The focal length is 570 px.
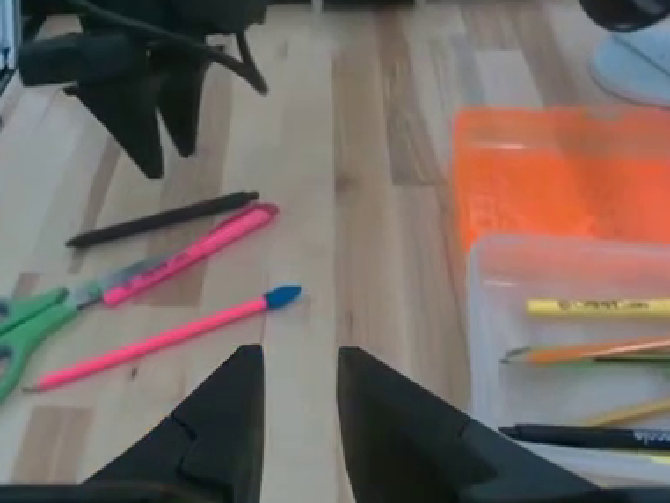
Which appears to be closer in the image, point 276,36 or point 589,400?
point 589,400

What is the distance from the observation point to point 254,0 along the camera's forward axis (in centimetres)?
32.3

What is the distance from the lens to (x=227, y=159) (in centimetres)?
46.1

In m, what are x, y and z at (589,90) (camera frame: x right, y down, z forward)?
(0.212, -0.136, 0.525)

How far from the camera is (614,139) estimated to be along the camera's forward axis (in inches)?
18.10

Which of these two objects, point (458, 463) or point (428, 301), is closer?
point (458, 463)

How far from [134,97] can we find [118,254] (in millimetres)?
121

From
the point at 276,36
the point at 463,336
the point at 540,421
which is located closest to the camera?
the point at 540,421

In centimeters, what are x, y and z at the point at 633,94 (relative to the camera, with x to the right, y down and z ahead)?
(24.1, -12.8, 51.3)

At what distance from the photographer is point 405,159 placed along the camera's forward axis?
464 millimetres

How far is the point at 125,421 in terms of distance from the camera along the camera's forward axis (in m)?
0.311

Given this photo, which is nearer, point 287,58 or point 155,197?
point 155,197

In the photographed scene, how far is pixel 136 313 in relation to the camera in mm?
359

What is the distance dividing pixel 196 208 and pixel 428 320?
0.600 ft

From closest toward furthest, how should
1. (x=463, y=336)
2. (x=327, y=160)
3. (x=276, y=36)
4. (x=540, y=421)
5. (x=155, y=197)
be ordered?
(x=540, y=421) → (x=463, y=336) → (x=155, y=197) → (x=327, y=160) → (x=276, y=36)

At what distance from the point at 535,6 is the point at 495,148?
24.2 cm

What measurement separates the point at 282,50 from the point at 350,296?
0.996 feet

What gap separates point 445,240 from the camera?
410 mm

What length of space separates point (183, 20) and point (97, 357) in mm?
211

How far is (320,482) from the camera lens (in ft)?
0.973

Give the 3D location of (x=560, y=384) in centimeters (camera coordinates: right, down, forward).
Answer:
(12.3, 7.4, 33.8)

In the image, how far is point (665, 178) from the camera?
1.471ft

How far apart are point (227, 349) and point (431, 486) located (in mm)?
291
